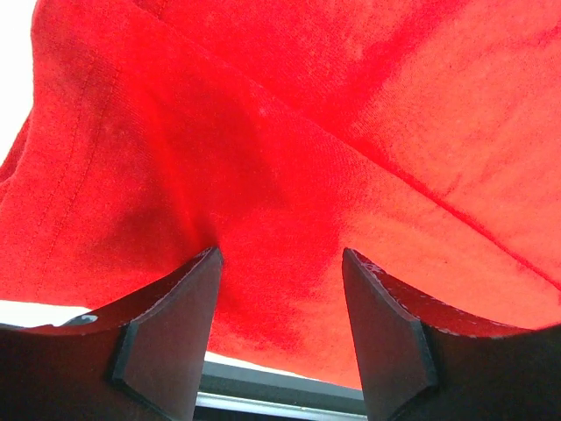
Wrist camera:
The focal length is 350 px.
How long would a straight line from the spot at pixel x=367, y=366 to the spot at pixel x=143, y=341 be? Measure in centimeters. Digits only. 6.9
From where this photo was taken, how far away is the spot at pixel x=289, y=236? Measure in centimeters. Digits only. 15.2
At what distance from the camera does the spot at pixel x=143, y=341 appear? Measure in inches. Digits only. 2.8
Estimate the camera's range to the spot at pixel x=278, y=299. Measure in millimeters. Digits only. 159
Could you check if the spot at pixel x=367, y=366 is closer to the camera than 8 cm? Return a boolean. False
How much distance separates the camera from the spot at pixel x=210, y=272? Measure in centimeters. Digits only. 13.2
